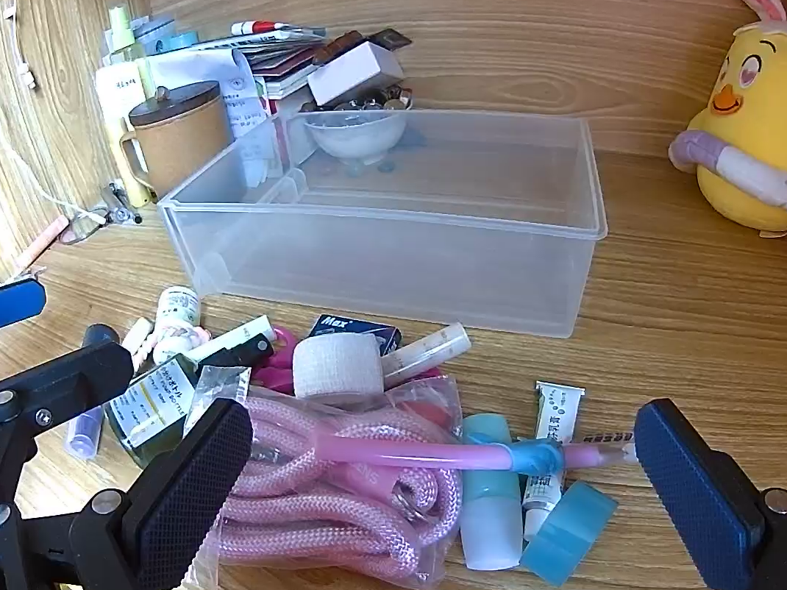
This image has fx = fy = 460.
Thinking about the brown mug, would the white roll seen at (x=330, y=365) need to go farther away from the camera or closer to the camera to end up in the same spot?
Farther.
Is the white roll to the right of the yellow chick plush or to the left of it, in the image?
Left.
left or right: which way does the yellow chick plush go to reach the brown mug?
Left.
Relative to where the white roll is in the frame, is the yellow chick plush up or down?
Up.
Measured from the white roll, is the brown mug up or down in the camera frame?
Up.
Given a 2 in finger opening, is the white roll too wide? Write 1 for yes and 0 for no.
0
